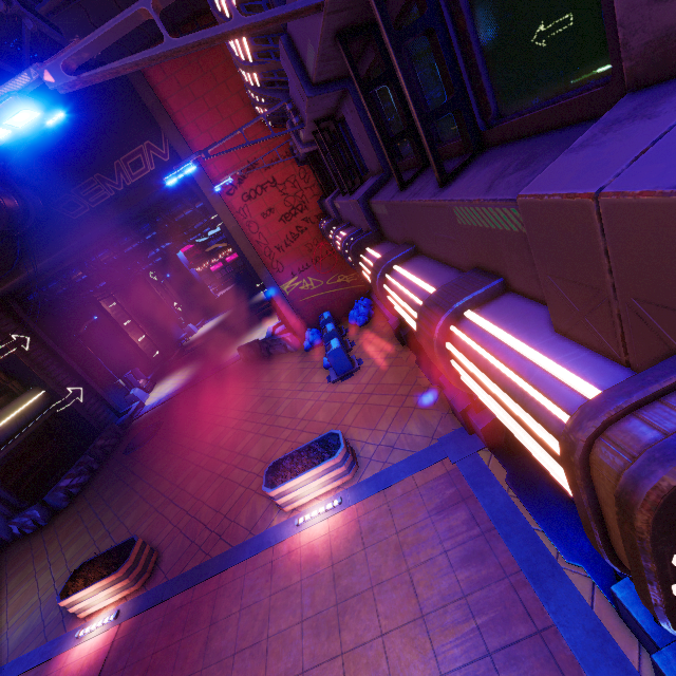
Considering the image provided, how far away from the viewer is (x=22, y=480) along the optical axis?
16.4 meters

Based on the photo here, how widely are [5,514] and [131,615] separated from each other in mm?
11934

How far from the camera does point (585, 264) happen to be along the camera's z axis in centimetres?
131

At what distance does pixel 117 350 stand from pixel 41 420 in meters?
8.26

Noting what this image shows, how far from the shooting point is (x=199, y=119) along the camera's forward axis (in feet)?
42.6

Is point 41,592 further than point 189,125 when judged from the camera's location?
No

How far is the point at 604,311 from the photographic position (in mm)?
1349

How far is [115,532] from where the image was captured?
1126 centimetres

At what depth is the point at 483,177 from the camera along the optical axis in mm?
2303

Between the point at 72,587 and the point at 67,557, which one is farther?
the point at 67,557

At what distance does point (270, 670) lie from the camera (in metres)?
5.55

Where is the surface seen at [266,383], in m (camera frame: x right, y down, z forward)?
(-3.20, 2.06, 15.19)

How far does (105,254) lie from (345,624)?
21.8 metres

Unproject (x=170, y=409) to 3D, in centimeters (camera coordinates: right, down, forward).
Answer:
(-936, 398, 1889)

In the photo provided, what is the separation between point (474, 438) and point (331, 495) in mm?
3537

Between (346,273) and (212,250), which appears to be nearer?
(346,273)

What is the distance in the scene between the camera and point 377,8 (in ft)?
7.71

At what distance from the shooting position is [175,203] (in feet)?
63.4

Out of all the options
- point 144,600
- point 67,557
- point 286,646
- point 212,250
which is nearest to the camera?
point 286,646

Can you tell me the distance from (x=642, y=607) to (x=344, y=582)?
4.31m

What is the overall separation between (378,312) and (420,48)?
12.6 m

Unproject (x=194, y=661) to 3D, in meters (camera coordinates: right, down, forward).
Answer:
(-2.67, 6.03, 6.30)

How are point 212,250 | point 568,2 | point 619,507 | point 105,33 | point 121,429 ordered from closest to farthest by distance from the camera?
1. point 619,507
2. point 568,2
3. point 105,33
4. point 121,429
5. point 212,250
